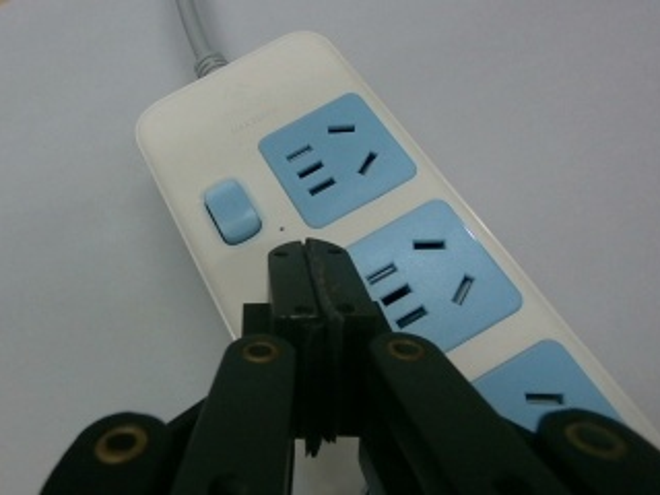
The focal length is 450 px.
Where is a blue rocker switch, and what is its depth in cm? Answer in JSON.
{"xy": [236, 221], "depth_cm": 12.2}
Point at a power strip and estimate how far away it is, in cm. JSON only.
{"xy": [287, 161], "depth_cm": 12.8}
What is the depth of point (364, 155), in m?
0.13
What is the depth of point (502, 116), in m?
0.16
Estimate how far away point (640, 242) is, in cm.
13.7
